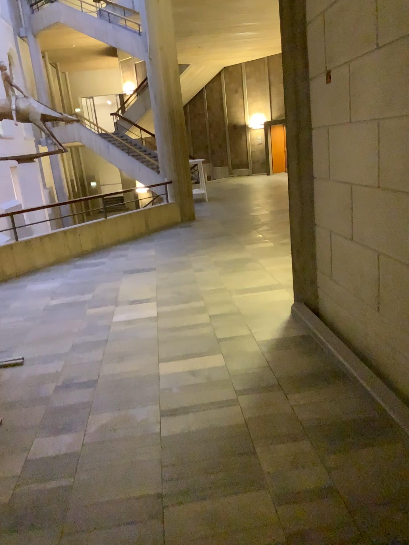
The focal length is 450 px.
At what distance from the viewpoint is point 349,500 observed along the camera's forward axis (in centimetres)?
201

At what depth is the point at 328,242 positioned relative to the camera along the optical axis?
368cm

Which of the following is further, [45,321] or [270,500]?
[45,321]

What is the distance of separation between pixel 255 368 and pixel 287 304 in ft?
4.46

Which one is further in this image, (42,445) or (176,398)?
(176,398)

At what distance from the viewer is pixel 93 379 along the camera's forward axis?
334cm

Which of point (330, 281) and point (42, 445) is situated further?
point (330, 281)

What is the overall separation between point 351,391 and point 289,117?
7.51ft

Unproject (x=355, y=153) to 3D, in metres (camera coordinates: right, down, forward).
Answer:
(0.99, -0.74, 2.94)

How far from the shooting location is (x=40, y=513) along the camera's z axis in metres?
2.12

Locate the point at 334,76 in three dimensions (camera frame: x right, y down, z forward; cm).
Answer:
(90, -131, 311)

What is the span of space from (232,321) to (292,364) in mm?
994

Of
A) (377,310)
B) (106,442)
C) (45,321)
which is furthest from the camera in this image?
(45,321)

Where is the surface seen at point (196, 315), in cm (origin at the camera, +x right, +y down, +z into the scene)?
(-7, 47, 441)

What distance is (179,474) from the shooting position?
228cm

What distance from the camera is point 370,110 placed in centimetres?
266

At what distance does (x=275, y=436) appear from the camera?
2488mm

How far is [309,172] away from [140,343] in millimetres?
2060

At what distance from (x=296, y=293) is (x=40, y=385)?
242cm

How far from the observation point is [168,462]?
7.80 ft

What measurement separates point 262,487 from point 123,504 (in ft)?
2.15

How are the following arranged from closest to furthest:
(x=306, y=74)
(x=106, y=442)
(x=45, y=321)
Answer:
(x=106, y=442), (x=306, y=74), (x=45, y=321)

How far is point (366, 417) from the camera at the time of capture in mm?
2574
